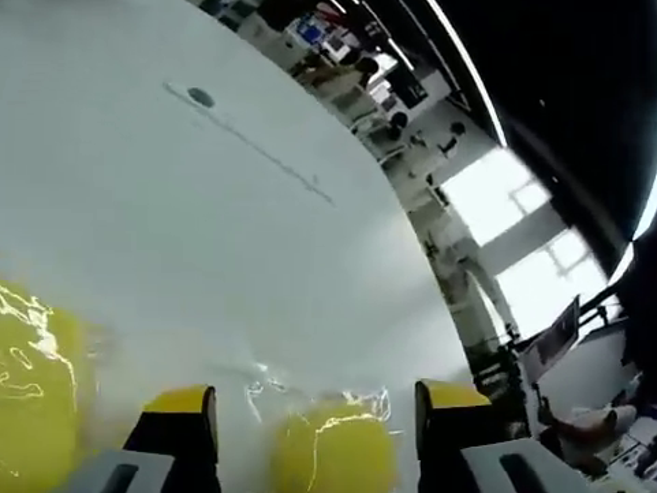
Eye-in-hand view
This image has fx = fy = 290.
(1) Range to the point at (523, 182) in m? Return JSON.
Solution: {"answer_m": 4.31}
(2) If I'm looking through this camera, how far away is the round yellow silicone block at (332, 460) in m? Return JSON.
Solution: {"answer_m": 0.12}
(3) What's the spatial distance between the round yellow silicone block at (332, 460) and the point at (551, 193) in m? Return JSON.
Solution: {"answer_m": 5.59}
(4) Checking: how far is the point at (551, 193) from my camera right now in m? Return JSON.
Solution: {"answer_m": 3.93}
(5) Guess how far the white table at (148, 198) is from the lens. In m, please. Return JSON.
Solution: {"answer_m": 0.17}
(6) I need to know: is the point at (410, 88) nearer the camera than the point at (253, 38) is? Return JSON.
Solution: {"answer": false}
